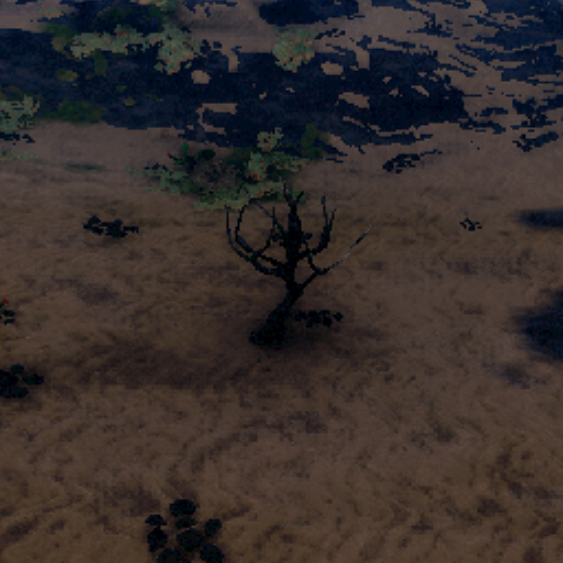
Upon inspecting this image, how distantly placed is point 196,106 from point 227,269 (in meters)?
7.57

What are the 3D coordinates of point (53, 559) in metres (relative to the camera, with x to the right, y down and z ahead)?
(-1.71, 2.14, 5.41)

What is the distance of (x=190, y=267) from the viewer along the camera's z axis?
11026 millimetres

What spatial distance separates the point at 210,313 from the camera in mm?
9590

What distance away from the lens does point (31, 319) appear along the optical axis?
362 inches

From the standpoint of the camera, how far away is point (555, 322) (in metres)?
9.65

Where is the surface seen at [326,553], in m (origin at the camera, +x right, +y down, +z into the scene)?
(0.36, 2.23, 5.49)

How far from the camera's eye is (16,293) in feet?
32.3

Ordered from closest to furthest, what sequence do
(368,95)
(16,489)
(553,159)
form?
(16,489) < (553,159) < (368,95)

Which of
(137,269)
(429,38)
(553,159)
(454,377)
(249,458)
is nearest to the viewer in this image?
(249,458)

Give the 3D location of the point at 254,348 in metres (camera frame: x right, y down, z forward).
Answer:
(-0.29, 0.87, 8.72)

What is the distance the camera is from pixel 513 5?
65.3 ft

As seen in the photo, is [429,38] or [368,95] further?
[429,38]

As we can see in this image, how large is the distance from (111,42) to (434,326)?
13.0m

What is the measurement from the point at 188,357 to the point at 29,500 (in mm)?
2808

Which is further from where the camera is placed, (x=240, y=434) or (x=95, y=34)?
(x=95, y=34)

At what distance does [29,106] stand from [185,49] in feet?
12.2

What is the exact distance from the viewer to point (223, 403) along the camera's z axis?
757 cm

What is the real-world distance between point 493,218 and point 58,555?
983cm

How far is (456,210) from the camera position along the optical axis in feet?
43.6

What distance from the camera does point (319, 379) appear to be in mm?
8134

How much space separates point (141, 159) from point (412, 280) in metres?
7.38
